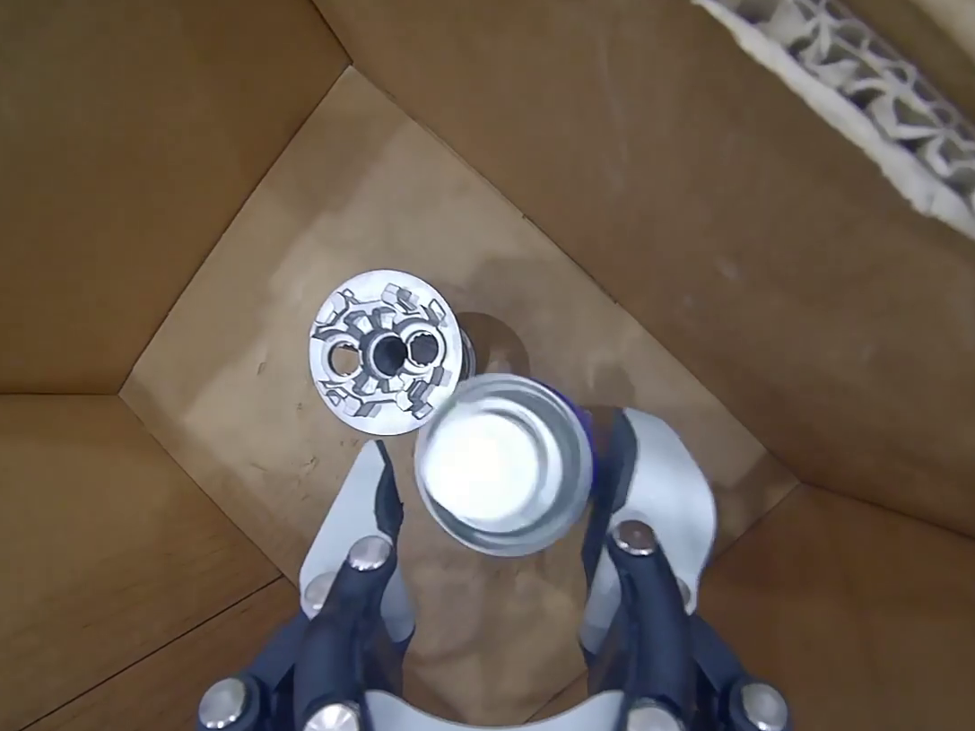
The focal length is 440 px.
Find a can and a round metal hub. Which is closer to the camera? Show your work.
Can: at (504, 461), depth ≈ 10.5 cm
Round metal hub: at (393, 352), depth ≈ 16.2 cm
Depths: 10.5 < 16.2
Closer: can
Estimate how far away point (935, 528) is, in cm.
11.3
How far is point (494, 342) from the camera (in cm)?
20.8
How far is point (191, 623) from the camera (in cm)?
18.3
